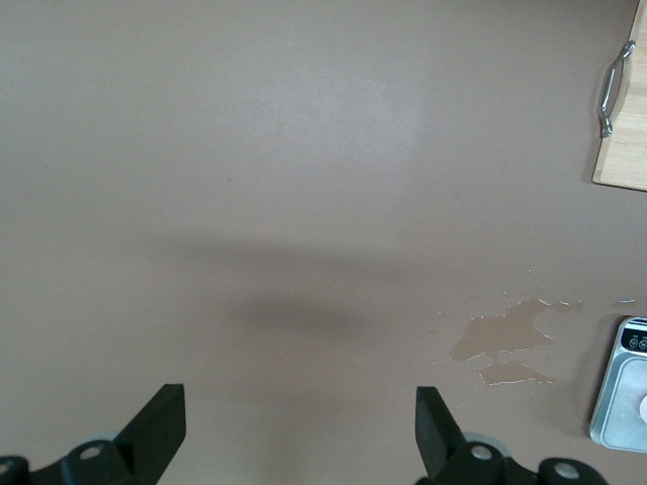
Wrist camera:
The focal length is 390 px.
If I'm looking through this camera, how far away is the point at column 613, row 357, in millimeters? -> Around 555 millimeters.
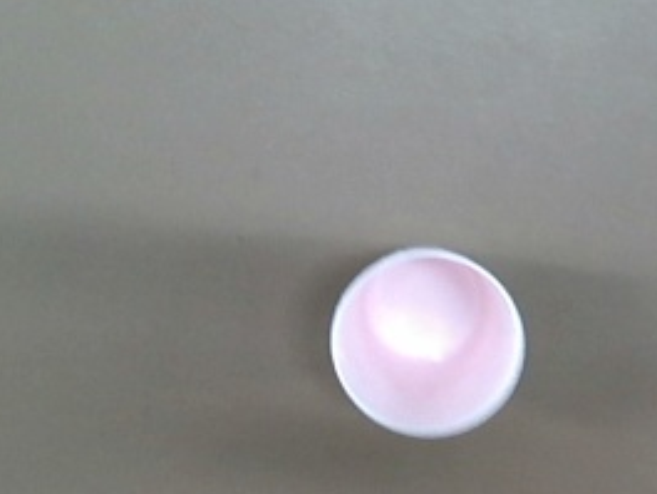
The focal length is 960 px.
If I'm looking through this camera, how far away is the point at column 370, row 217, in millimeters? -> Around 460 millimeters.
